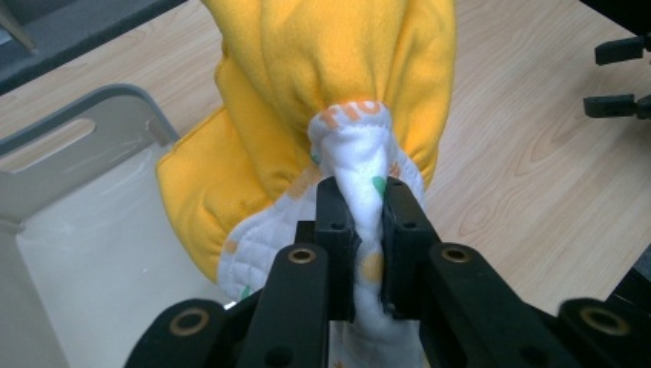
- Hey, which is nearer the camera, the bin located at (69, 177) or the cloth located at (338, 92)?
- The cloth.
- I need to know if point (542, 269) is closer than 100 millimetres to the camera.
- No.
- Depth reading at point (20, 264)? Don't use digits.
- Three hundred seven millimetres.
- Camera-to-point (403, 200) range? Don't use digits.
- Eighty-nine millimetres.
